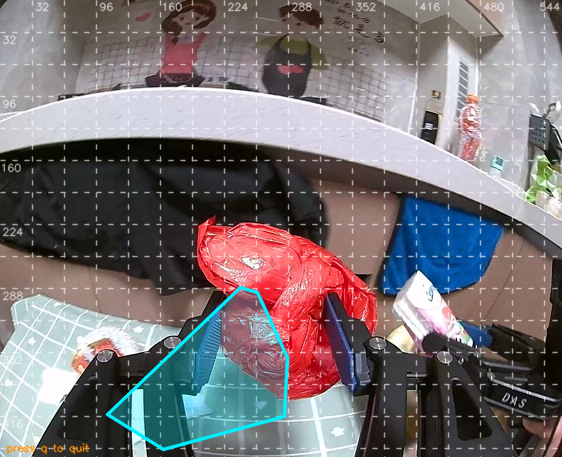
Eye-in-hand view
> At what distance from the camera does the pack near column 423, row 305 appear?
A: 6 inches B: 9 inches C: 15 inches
A
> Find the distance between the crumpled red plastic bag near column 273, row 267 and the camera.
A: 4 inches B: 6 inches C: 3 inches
A
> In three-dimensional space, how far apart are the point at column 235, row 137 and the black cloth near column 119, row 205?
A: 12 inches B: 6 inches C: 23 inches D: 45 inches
B
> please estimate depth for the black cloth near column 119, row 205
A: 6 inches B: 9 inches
B
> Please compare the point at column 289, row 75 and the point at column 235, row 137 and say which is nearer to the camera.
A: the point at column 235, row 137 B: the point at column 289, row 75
A
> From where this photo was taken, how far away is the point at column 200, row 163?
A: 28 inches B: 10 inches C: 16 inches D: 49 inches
B
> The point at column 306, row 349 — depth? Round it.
4 inches
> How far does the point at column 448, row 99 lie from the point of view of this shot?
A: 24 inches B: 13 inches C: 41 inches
A
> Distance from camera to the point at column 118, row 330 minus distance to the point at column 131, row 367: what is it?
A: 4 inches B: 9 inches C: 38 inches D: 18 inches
B
